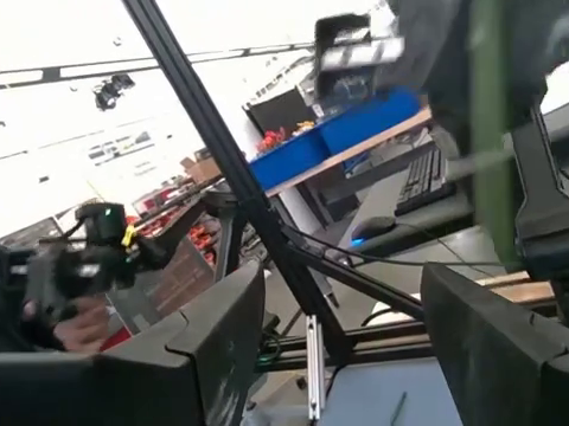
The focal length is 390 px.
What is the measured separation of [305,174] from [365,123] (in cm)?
47.3

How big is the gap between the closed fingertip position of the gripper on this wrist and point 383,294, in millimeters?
458

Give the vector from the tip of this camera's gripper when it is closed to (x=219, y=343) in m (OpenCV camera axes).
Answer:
(-0.029, 0.004, -0.040)

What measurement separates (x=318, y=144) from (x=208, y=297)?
2236 mm

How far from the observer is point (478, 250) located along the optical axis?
2.481 feet

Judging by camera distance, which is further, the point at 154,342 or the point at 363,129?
the point at 363,129

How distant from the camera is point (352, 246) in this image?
3.097 feet

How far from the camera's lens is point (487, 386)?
71 millimetres

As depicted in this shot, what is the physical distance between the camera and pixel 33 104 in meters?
3.94

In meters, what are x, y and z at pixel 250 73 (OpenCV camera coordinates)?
(-0.360, -1.507, 4.166)

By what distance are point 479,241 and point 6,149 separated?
439.8 cm

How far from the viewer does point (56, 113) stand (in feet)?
13.29

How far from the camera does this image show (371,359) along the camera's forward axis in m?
0.60

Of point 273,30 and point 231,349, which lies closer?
point 231,349

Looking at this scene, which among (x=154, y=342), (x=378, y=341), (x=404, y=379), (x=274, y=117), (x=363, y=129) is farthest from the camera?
(x=274, y=117)

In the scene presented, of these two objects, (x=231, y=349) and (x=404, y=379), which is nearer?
(x=231, y=349)

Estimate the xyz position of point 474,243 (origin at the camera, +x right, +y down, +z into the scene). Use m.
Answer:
(0.407, 0.065, 0.791)

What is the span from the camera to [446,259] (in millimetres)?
787

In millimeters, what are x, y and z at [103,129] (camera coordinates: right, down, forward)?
(-1955, -907, 4259)

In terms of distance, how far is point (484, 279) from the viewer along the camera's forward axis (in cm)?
64.7

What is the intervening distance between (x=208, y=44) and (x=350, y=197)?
2209mm

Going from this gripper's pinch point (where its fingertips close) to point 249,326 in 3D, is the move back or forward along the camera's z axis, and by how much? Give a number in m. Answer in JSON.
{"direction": "back", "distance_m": 0.021}

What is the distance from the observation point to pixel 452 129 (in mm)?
278

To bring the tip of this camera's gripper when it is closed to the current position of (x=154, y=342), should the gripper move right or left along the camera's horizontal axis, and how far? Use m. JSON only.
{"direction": "left", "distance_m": 0.038}

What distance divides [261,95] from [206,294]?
4.33 m

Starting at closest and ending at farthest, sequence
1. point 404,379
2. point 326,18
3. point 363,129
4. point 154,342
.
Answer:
point 154,342
point 326,18
point 404,379
point 363,129

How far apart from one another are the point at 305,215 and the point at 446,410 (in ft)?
9.45
